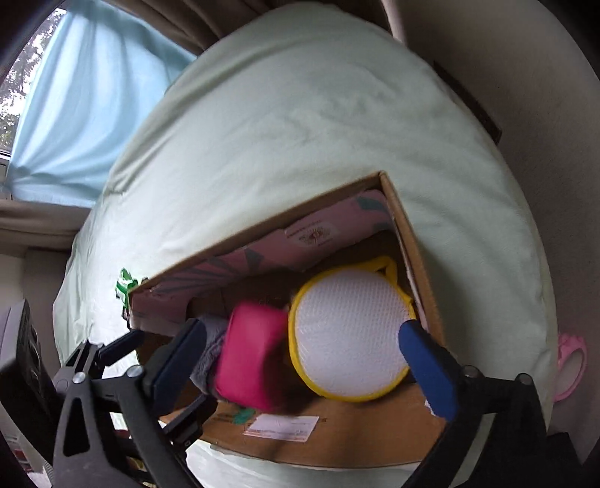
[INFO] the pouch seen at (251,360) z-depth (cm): 17.2
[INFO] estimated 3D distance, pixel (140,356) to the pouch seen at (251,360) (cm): 16.3
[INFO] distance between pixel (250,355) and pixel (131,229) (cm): 46.6
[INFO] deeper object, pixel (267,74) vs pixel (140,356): pixel (267,74)
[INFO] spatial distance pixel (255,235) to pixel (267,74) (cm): 31.1
